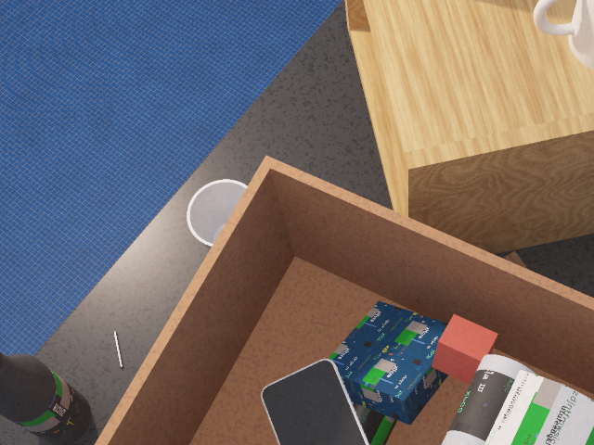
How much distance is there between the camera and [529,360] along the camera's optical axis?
1.01 metres

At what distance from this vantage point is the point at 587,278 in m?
1.06

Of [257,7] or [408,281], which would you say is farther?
[257,7]

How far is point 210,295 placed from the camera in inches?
35.29

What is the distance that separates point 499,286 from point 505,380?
0.294 feet

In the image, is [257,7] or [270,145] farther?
[257,7]

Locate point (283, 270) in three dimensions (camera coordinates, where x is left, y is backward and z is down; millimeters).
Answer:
(14, -1082, 51)

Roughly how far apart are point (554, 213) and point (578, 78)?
0.18m

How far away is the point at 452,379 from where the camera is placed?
1029 mm

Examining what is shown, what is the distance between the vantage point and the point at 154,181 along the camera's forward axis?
2.01 meters

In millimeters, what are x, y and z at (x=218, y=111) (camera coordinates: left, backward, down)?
(160, -2055, -227)

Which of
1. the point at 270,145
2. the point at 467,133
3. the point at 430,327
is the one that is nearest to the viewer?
the point at 467,133

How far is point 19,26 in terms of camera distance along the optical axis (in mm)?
2191

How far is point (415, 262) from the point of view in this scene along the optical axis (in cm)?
93.1

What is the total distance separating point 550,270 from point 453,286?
0.18 meters

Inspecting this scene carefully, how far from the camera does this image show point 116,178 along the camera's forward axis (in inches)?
79.42

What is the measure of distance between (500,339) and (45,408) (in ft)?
1.46

